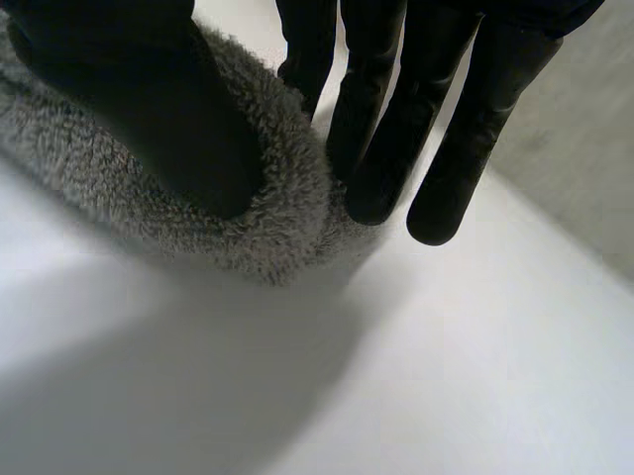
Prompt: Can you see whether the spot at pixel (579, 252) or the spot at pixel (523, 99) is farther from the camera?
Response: spot at pixel (523, 99)

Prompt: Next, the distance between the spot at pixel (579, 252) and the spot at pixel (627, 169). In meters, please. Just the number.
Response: 0.144

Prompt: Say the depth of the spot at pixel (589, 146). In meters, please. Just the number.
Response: 0.544

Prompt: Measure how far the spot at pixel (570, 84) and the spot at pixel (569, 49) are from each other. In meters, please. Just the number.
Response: 0.046

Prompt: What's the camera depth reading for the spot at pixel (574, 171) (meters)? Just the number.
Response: 0.562

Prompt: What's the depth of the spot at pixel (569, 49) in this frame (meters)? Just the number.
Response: 0.533

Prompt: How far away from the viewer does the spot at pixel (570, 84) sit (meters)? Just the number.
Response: 0.542

